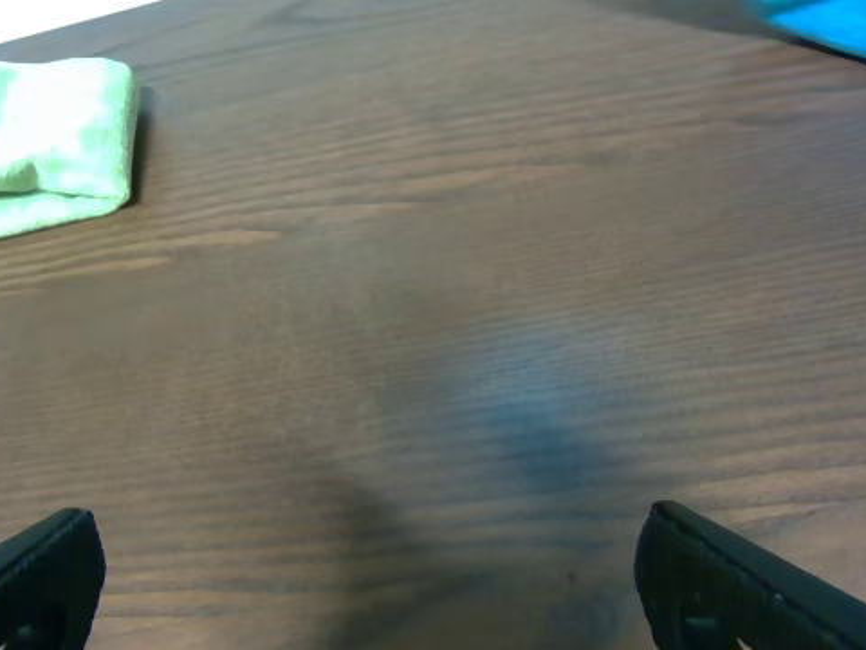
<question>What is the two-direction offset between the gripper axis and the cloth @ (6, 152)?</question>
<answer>Move the gripper 20.8cm to the left and 1.3cm up.</answer>
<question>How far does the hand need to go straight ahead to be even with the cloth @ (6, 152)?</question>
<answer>I'd say 28.2cm.</answer>
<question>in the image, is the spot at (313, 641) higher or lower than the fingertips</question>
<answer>The spot at (313, 641) is lower in the image.</answer>
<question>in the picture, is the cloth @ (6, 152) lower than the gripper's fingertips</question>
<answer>No.</answer>
